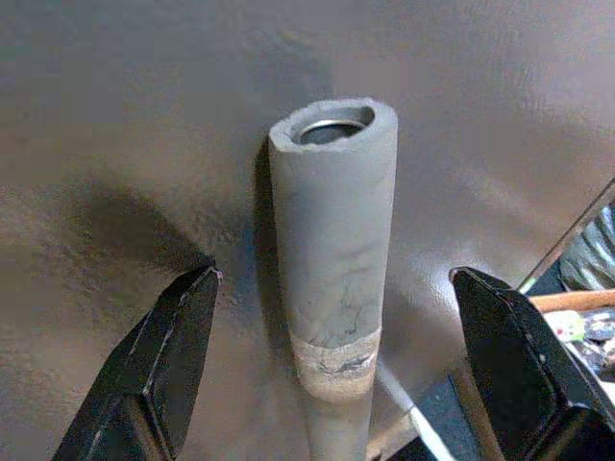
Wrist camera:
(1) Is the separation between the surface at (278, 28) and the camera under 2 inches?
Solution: No.
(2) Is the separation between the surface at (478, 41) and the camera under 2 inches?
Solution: No.
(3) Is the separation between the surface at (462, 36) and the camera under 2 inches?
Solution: No.
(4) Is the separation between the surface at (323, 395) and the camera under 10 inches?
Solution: Yes.
